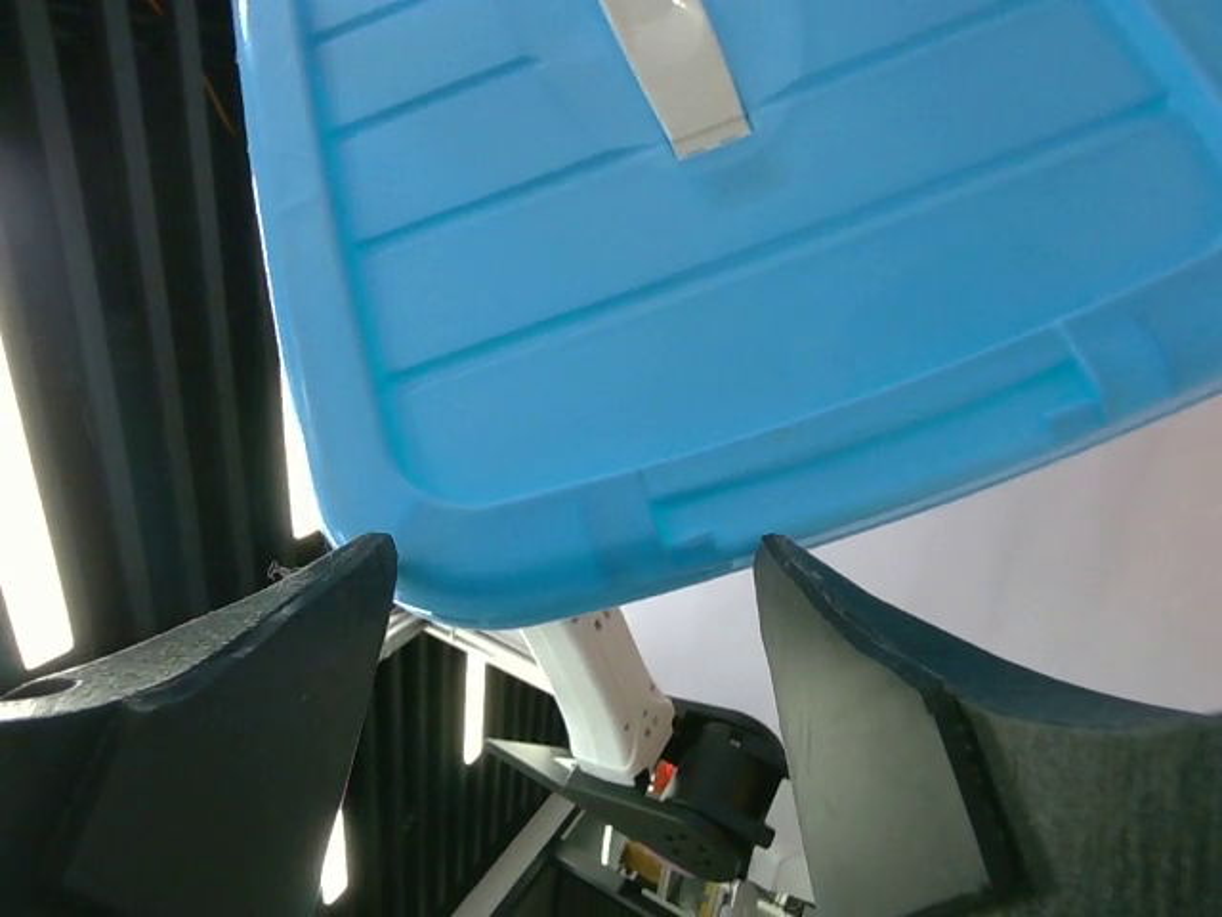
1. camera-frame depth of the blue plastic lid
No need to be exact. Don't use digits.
eighteen centimetres
